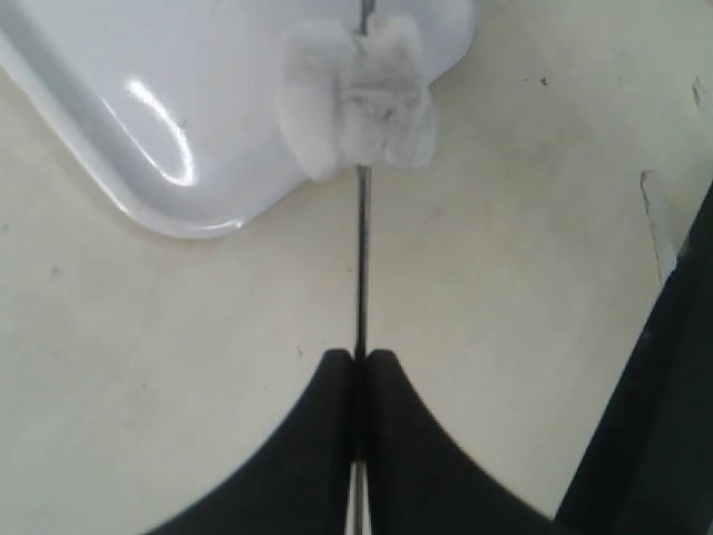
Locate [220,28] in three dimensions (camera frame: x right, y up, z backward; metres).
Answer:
(-0.051, 0.081, -0.208)

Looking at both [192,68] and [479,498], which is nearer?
[479,498]

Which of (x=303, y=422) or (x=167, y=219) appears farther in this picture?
(x=167, y=219)

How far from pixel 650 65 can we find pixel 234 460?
35.7 centimetres

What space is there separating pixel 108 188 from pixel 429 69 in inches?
5.97

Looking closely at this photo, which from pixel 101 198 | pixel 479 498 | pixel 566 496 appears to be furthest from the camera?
pixel 566 496

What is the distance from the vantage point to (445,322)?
0.255m

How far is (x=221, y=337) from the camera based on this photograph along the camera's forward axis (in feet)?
0.648

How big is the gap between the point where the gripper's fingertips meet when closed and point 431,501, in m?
0.055

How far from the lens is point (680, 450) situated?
0.361 metres

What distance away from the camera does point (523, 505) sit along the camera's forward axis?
2.60 inches

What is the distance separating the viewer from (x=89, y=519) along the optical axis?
0.170 meters

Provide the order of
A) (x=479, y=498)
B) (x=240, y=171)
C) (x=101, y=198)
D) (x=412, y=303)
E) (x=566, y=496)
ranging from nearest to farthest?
1. (x=479, y=498)
2. (x=101, y=198)
3. (x=240, y=171)
4. (x=412, y=303)
5. (x=566, y=496)

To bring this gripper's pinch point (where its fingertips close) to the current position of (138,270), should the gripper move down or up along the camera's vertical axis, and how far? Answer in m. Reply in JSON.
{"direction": "up", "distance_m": 0.023}

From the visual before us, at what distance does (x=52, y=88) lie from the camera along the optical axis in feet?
0.558

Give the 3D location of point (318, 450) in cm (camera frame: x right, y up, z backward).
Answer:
(-0.5, -2.9, -7.7)

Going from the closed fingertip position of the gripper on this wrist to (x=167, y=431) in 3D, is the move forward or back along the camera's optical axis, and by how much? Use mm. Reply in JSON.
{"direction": "forward", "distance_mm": 65}

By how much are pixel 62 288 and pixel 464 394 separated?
0.572 ft

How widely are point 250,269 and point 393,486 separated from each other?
0.479ft

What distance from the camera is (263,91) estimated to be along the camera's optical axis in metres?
0.215

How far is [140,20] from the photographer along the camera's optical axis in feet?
0.630

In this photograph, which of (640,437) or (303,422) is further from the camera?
(640,437)

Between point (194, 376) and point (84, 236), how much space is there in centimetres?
5.9

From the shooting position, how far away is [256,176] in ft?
0.680

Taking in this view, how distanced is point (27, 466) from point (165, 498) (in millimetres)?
43

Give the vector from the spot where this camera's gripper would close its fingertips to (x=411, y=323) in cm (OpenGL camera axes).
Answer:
(2.4, -0.4, -12.5)

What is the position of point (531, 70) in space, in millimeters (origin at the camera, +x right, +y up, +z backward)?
(98, 95, -306)
